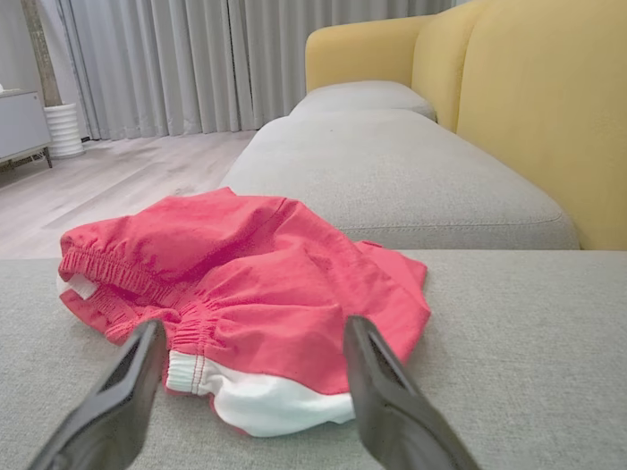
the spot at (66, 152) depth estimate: 10.2 feet
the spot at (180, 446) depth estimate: 0.7 feet
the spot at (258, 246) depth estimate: 1.0 feet
